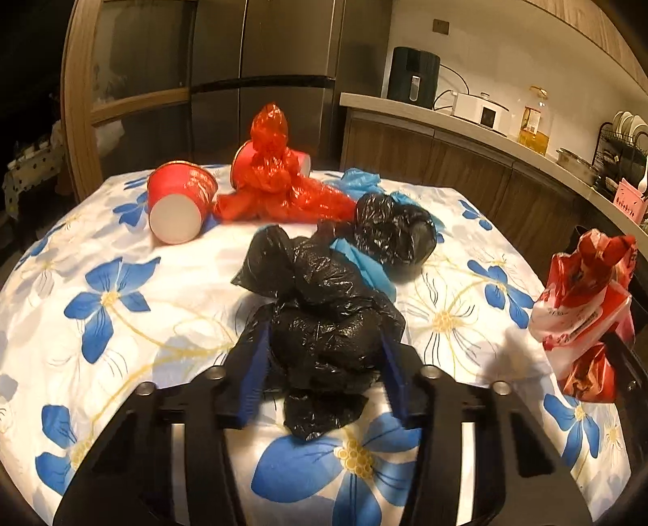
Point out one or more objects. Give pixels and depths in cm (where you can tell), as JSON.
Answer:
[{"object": "crumpled black bag", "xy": [324, 324], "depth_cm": 10.6}, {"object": "tipped red cup", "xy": [178, 206], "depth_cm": 18.5}, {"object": "flowered tablecloth", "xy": [101, 308]}, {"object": "crumpled red bag", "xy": [280, 182], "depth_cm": 22.0}]

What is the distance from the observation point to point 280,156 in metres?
0.22

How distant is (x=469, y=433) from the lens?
4.04 inches

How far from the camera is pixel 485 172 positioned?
0.67 m

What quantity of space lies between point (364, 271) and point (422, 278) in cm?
7.0

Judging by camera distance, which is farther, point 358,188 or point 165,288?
point 358,188

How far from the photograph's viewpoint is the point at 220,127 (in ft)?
2.86

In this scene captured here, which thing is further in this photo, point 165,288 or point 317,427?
point 165,288

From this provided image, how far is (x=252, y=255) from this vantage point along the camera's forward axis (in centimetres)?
13.1

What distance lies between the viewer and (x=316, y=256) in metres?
0.12

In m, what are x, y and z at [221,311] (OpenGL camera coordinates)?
(-0.067, -0.031, -0.154)

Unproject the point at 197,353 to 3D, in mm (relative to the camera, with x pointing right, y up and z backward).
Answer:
(-72, -52, -126)

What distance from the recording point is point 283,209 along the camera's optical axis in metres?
0.23

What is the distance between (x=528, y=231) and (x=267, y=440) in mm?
989

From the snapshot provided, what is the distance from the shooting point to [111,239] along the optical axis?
0.633 ft

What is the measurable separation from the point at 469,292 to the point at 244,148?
0.29 m

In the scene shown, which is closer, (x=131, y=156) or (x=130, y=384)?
(x=130, y=384)

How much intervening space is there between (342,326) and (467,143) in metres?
0.83
